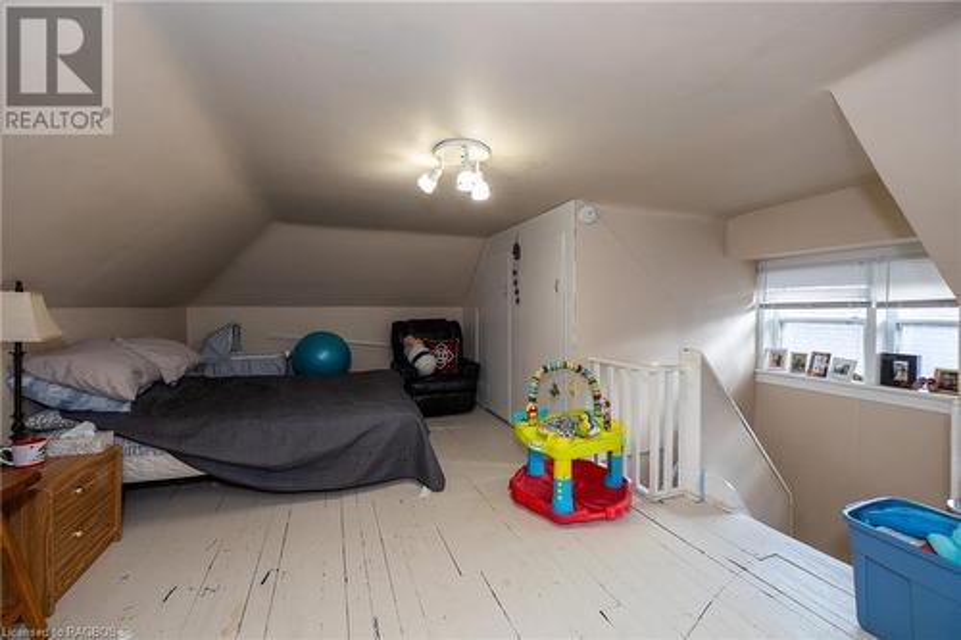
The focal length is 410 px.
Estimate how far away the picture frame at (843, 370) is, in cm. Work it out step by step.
Endpoints: (829, 369), (856, 373)
Real size ≈ 22.3 cm
Apparent size = sqrt((856 - 829)^2 + (373 - 369)^2) = 27 px
Depth = focal length * real size / apparent size = 410 * 22.3 / 27 = 338.6 cm
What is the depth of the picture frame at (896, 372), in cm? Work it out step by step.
Endpoints: (878, 369), (919, 369)
Real size ≈ 29.3 cm
Apparent size = 919 - 878 = 41 px
Depth = focal length * real size / apparent size = 410 * 29.3 / 41 = 293.0 cm
